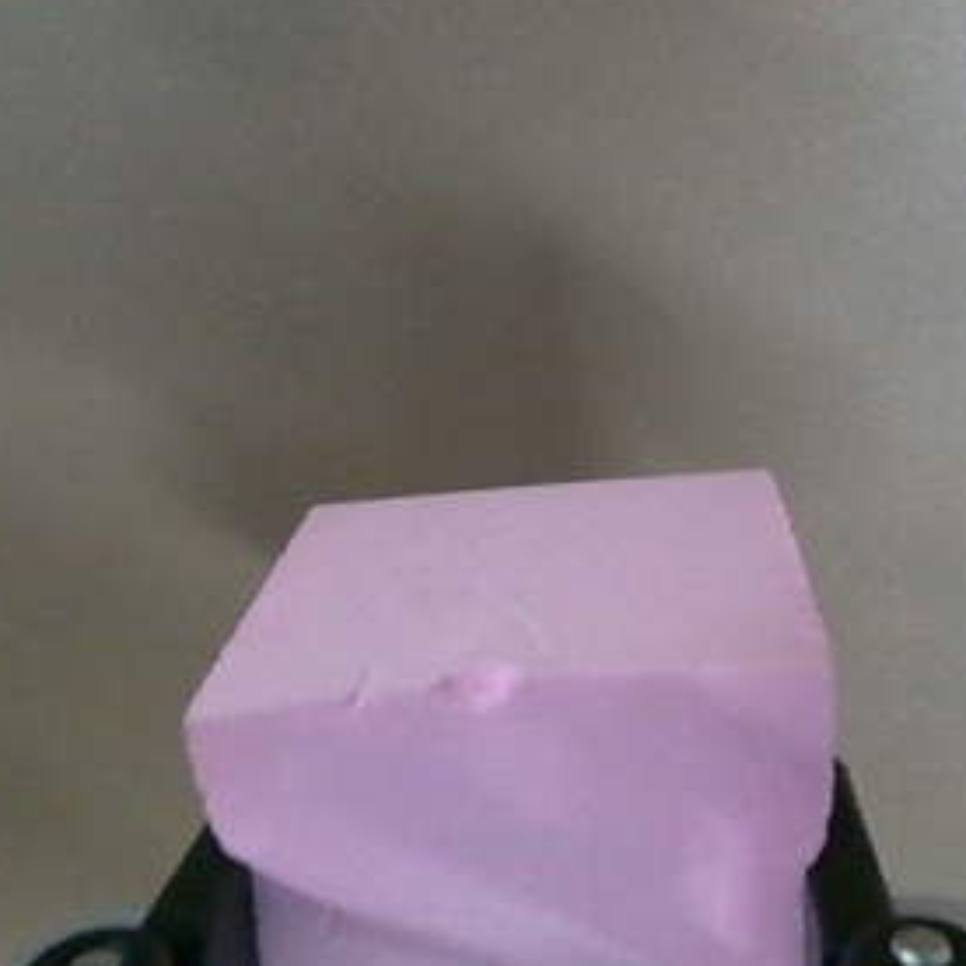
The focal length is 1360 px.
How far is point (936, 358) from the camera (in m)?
0.249
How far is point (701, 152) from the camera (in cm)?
24.7
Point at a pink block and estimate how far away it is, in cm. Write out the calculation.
Pixel: (512, 733)
Edges: (208, 813), (824, 813)
Size in the image = 824 - 208 = 616 px
Physical size: about 5.7 cm
Distance from the camera = focal length * physical size / size in the image = 1360 * 5.7 / 616 = 12.6 cm
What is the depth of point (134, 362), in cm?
26.9
